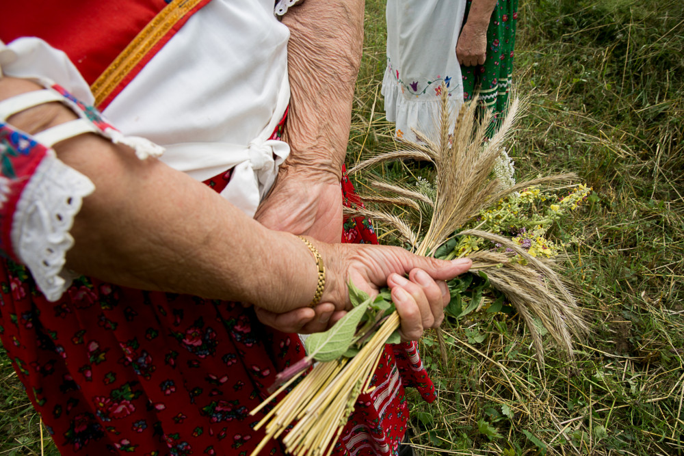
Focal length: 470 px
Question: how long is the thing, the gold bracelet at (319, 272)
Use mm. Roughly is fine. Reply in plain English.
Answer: About 63 mm.

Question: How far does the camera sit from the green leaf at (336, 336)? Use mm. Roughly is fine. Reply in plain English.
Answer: Approximately 440 mm.

